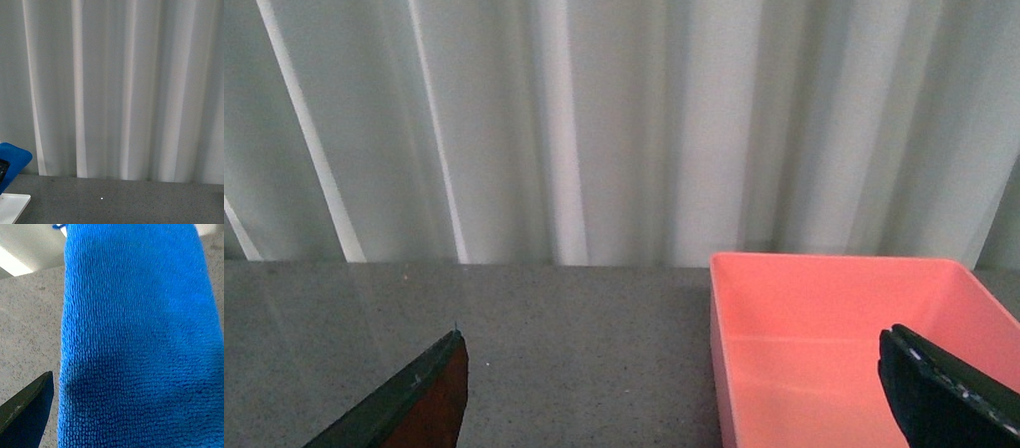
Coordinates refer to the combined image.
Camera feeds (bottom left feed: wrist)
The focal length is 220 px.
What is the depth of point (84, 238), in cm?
14.2
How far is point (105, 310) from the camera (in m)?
0.12
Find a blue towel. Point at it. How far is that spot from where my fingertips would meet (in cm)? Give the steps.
Where the fingertips would meet: at (139, 381), depth ≈ 10.2 cm
Blue towel: at (136, 326), depth ≈ 12.0 cm
Forward = object depth - fingertip depth = 12.0 - 10.2 = 1.8 cm
Right of the fingertips ≈ 0.0 cm
Down from the fingertips ≈ -2.6 cm
Distance = √(forward² + right² + down²) = √(1.8² + 0.0² + (-2.6)²) = 3.2 cm
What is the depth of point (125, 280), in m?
0.13
